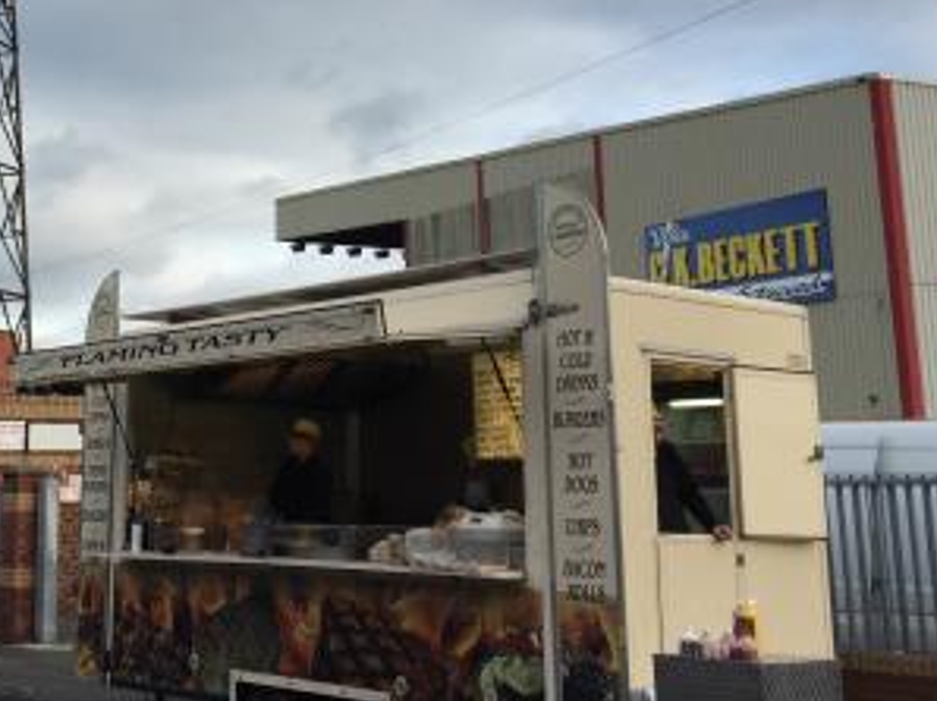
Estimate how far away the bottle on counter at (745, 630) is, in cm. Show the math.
Edge pixels: (743, 600), (743, 660)
Real span ≈ 28.5 cm
Span in pixels = 660 - 600 = 60 px
Focal length ≈ 1690 px
Depth = focal length × real span / span in pixels = 1690 × 28.5 / 60 = 802.8 cm
